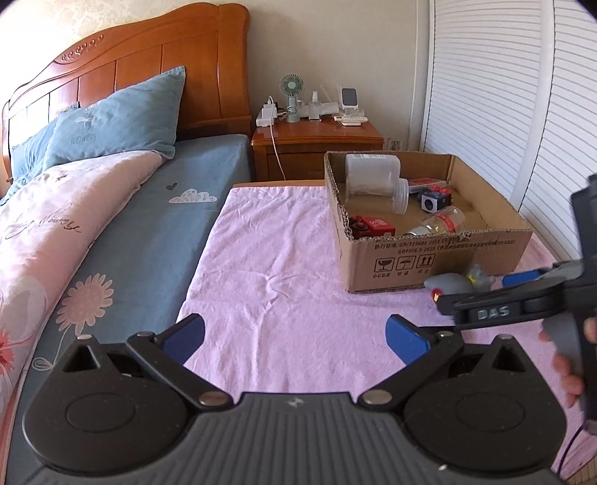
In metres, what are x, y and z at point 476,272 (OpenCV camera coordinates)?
(0.198, 0.024, 0.258)

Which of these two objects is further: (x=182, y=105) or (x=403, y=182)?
(x=182, y=105)

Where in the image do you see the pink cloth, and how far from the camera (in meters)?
(284, 254), 0.358 meters

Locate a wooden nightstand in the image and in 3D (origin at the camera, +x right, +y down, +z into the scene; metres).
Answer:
(317, 138), at (0.077, -0.385, 0.907)

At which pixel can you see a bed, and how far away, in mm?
[112,224], 586 mm

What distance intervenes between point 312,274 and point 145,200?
0.564m

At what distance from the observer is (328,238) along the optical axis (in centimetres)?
37.9

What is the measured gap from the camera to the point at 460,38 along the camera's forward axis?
68.3cm

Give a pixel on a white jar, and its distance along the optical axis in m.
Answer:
(371, 175), 0.409 m

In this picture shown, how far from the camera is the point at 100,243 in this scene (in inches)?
20.84

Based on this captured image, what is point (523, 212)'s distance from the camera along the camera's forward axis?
56.4cm

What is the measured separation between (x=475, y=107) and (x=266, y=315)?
100.2 cm

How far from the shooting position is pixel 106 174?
59.7 centimetres

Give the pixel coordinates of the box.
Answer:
[429, 257]

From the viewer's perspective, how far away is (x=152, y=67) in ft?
2.887

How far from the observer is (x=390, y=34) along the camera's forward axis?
0.938 m

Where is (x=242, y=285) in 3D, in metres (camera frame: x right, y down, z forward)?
(-0.062, 0.042, 0.321)

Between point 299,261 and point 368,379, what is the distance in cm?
17.0

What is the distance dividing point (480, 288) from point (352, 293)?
14.5 centimetres

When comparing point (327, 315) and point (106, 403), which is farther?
point (327, 315)

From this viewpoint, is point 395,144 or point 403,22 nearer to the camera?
point 403,22

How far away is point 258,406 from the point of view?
57mm
